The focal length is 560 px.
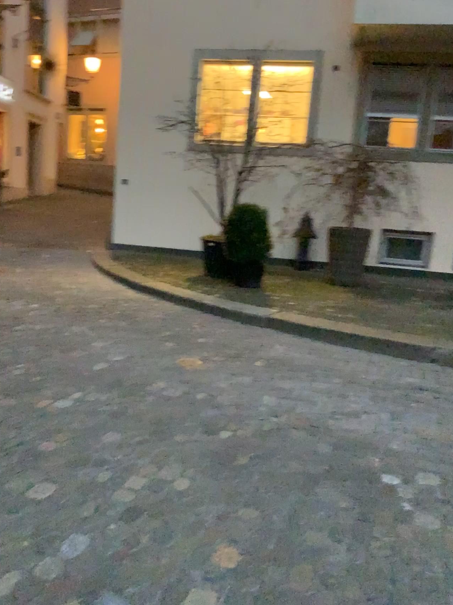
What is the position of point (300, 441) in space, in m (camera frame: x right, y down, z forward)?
(0.39, 0.72, 2.94)

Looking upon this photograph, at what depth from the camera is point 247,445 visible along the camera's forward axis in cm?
282

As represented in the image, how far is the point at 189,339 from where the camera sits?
4619 mm

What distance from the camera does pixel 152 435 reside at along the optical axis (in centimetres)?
284

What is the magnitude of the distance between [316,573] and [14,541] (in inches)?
41.1

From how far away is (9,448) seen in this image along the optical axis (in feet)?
8.39

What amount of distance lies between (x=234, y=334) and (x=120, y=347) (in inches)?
44.7

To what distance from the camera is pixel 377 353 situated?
4925 millimetres

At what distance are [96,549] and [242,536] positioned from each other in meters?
0.53

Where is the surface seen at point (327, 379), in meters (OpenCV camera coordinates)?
(0.71, 0.54, 3.94)

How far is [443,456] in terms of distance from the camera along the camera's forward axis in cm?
290

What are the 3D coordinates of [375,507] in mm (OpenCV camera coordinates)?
(624, 860, 2369)

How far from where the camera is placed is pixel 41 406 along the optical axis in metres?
3.05

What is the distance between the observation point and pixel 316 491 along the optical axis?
245cm

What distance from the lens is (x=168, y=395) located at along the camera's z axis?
3363mm

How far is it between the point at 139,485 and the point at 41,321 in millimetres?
2820

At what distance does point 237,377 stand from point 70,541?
6.49 ft

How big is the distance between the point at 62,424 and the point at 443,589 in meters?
1.87
